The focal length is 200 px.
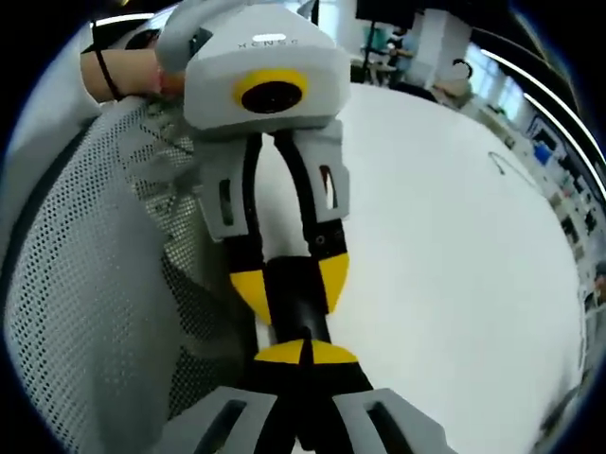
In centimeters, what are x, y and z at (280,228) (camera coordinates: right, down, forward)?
(-2.2, -1.4, 18.9)

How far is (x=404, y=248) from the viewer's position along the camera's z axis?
0.600 feet

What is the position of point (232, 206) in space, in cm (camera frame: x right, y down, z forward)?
(-4.1, -2.1, 10.8)

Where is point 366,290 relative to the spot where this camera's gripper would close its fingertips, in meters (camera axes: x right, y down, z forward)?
(0.041, -0.016, 0.032)

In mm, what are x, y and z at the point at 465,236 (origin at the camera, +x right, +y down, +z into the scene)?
(205, -9, 195)

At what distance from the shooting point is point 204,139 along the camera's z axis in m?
0.091

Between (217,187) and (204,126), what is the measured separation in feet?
0.126

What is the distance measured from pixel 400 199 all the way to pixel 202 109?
8.74 inches

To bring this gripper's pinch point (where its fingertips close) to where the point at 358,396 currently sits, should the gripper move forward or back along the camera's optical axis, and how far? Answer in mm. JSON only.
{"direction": "back", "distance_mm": 78}

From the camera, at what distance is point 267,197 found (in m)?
0.209

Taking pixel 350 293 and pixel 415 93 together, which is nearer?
pixel 350 293

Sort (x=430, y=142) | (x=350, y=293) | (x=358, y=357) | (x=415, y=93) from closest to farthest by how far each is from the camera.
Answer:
(x=358, y=357) < (x=350, y=293) < (x=430, y=142) < (x=415, y=93)

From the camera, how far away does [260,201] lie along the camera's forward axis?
0.672ft

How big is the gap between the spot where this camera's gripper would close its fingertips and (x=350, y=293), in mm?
43

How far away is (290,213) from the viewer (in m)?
0.198

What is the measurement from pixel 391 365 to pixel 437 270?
107 millimetres

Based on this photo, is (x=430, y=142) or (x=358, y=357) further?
(x=430, y=142)

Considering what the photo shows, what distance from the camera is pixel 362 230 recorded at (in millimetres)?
192

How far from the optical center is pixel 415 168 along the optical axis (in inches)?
10.08

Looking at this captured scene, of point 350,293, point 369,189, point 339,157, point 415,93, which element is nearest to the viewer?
point 339,157

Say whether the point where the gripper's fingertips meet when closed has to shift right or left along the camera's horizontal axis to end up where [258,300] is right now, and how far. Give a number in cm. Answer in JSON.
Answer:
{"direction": "left", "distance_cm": 4.1}

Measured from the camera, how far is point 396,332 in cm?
14.1

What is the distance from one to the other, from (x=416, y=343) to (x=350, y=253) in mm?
101

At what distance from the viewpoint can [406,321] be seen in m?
0.146

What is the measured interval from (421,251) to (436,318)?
2.79 inches

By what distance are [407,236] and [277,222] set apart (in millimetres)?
134
